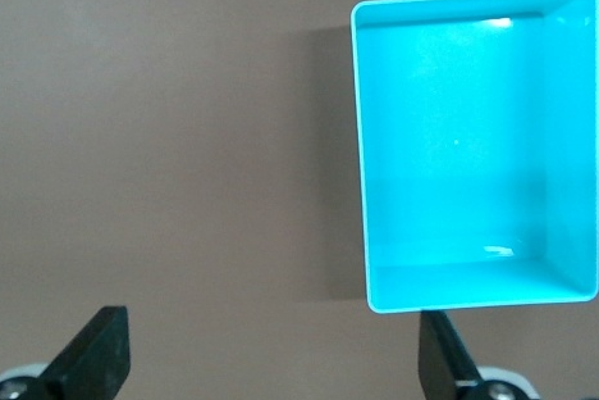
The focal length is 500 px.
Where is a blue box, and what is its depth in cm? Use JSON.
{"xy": [478, 83], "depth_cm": 58.7}
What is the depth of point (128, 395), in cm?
64.7
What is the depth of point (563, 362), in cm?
62.5
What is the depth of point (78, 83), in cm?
60.0
